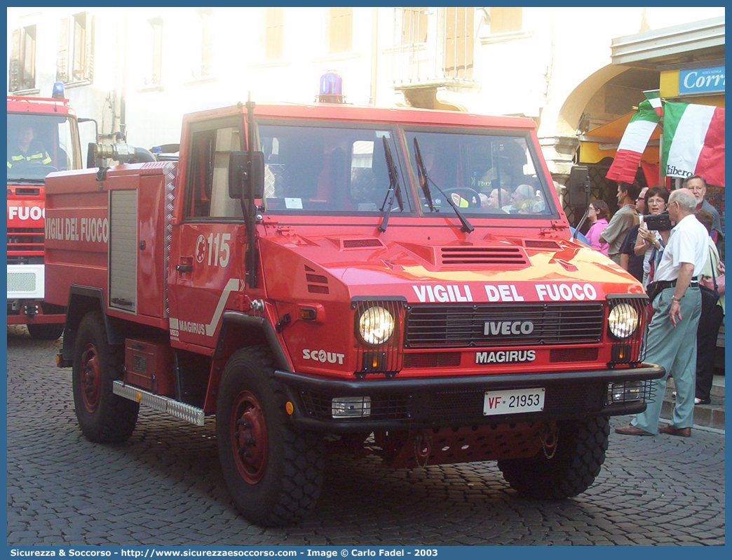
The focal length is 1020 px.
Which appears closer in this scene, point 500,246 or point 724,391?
point 500,246

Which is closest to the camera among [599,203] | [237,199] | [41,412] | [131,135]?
[237,199]

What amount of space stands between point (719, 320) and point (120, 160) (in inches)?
216

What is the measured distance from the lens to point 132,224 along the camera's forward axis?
280 inches

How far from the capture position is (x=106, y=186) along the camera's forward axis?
755 cm

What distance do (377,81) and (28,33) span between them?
15616mm

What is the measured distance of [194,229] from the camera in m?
6.39

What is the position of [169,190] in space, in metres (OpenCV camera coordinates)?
(-1.29, -0.59, 6.70)

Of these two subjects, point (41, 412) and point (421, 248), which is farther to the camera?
point (41, 412)

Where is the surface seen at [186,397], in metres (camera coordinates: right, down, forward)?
(-1.19, 0.78, 6.75)

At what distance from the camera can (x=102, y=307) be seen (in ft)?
25.1

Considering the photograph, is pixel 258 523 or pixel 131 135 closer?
pixel 258 523

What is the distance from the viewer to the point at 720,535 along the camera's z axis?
5516 millimetres

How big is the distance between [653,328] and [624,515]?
261cm

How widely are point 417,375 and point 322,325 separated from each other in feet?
1.73

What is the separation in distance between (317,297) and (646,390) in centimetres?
203

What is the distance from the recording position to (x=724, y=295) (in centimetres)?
941

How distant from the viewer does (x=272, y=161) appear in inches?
234

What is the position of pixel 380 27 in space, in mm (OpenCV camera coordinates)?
(278, -4890, 19672)

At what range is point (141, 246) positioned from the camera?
22.9 ft

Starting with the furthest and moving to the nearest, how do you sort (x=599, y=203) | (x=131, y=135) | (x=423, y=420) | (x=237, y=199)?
(x=131, y=135)
(x=599, y=203)
(x=237, y=199)
(x=423, y=420)

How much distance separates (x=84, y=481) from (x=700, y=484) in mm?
3977

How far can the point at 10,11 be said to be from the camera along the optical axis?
32812 millimetres
